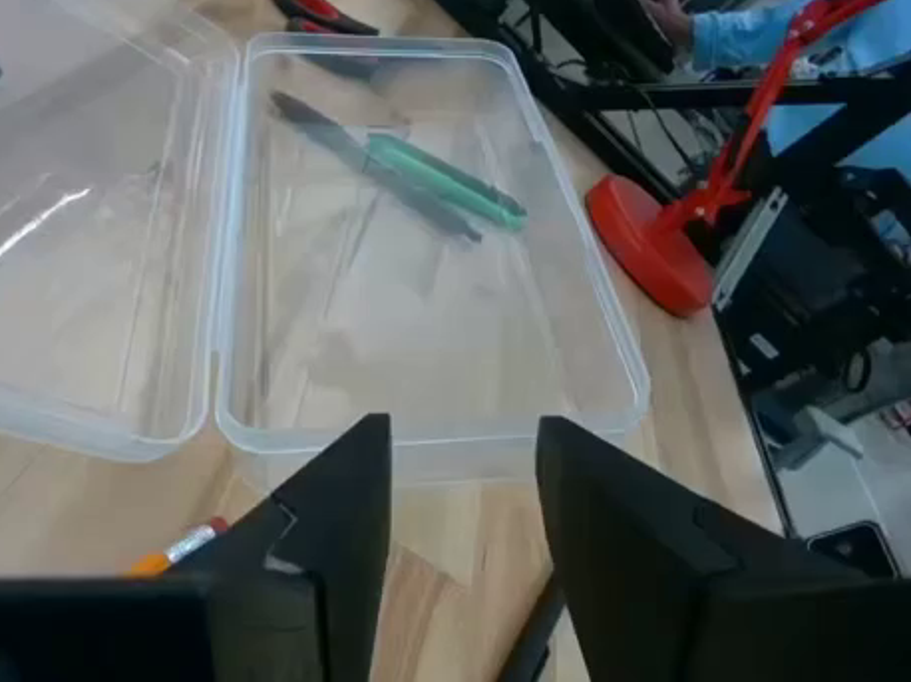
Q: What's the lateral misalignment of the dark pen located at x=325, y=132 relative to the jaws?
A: Left 6 cm
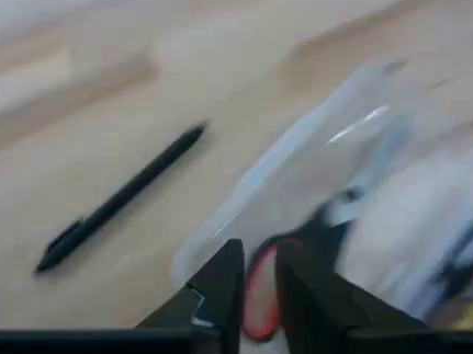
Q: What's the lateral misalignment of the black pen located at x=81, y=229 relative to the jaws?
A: Left 11 cm
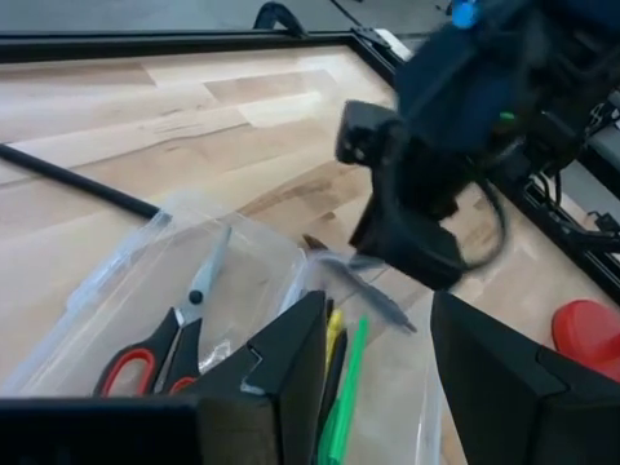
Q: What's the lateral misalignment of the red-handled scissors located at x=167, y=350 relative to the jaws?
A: Left 13 cm
